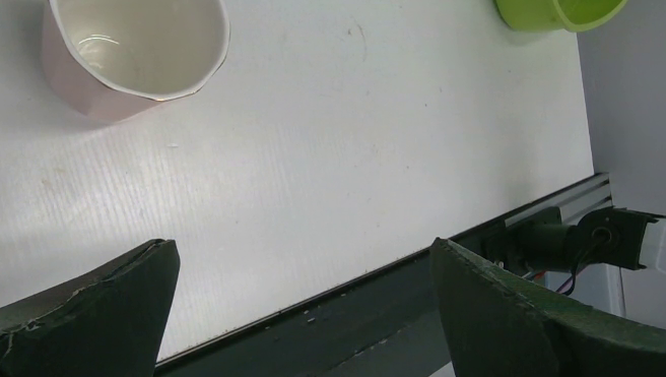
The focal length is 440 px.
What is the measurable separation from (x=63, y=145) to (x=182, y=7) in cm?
12.4

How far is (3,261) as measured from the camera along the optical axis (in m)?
0.251

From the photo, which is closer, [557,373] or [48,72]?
[557,373]

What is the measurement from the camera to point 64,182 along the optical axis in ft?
0.895

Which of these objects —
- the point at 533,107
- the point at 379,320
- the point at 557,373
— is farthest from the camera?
the point at 533,107

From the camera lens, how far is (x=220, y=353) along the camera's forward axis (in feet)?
1.103

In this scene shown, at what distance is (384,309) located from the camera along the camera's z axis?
44.7 centimetres

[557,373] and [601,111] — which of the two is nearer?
[557,373]

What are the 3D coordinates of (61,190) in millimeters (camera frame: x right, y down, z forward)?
(-175, 1, 271)

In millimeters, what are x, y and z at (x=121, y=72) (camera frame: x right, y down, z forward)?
(-147, -80, 297)

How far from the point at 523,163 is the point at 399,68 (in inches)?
10.19

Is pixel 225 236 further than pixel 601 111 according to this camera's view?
No

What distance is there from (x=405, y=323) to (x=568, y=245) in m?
0.234

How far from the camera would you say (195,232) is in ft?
1.071

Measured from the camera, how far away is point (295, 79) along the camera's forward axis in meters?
0.388

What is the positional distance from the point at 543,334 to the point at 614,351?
0.059 ft

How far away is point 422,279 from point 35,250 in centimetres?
36.5

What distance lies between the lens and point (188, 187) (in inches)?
12.78

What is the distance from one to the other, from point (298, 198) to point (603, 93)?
2.173 feet

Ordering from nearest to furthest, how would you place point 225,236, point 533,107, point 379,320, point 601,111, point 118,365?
1. point 118,365
2. point 225,236
3. point 379,320
4. point 533,107
5. point 601,111

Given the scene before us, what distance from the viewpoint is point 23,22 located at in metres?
0.261

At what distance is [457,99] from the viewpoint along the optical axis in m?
0.530

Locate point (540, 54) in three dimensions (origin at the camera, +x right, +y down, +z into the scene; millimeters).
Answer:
(300, -194, 657)
